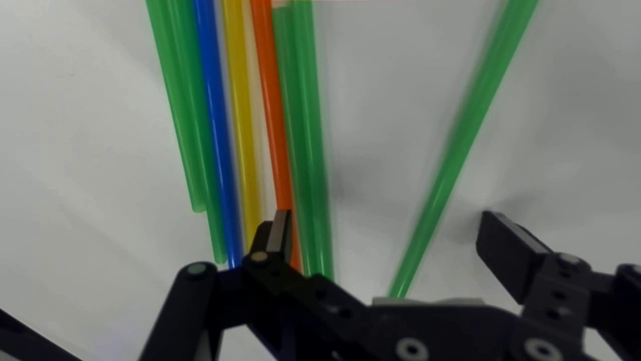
[request] Tell me the distance from the viewpoint to point (61, 53).
[reply] 15.7 centimetres.
[request] Please tell me the depth of the orange straw at (273, 101) as seen from the camera.
[reply] About 14.3 centimetres from the camera.
[request] Point (469, 144) and point (547, 253): which one is nearer to the camera?
[reply] That's point (547, 253).
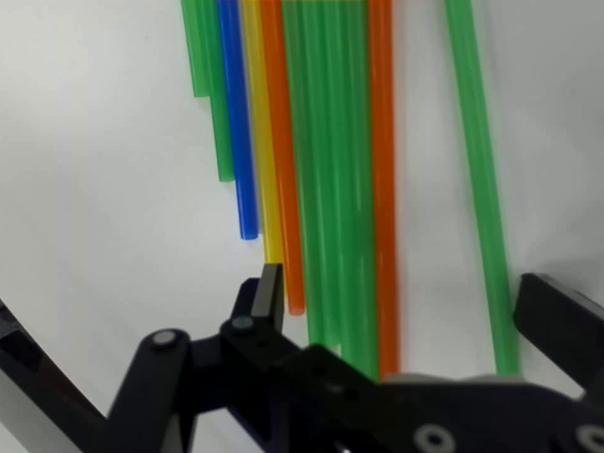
[request] Tell me the distance from the viewpoint to the loose straws at (336, 177).
[reply] 16.4 centimetres.
[request] Please tell me the depth of point (359, 323) as seen from the camera.
[reply] About 18.0 centimetres from the camera.
[request] Point (165, 126) and point (592, 330): which one is nearer to the camera?
[reply] That's point (592, 330).
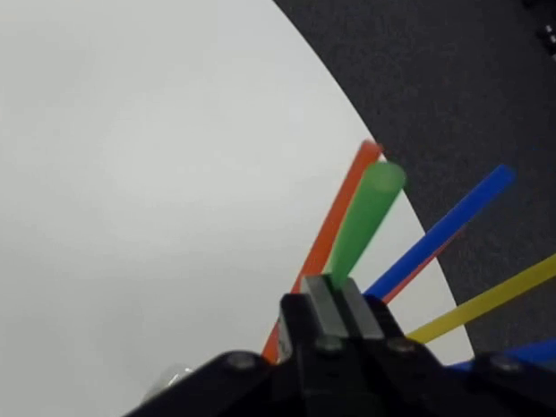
[request] Tell me the distance from the viewpoint to point (528, 29).
[reply] 328.2 centimetres.
[request] Please tell me the depth of point (390, 39) as seen from the camera.
[reply] About 238.1 centimetres from the camera.
[request] Point (237, 148) and point (287, 51): which one is nearer to the camera?
[reply] That's point (237, 148).
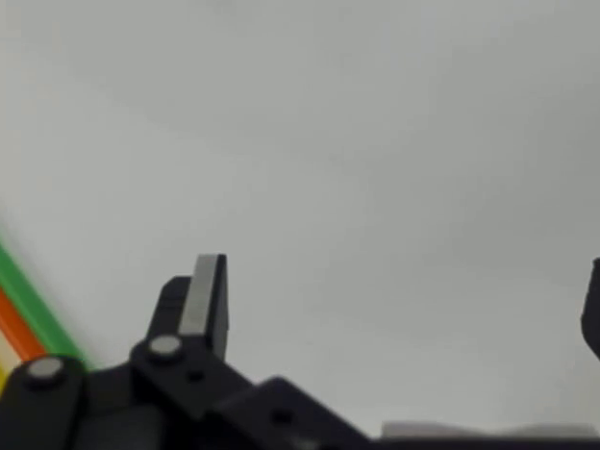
[request] Tell me the distance from the viewpoint to point (316, 62).
[reply] 21.5 centimetres.
[request] Please tell me the depth of point (127, 202) as seen from the camera.
[reply] About 21.8 centimetres from the camera.
[request] Point (204, 222) and point (563, 308): which one is nearer to the camera?
[reply] That's point (204, 222).
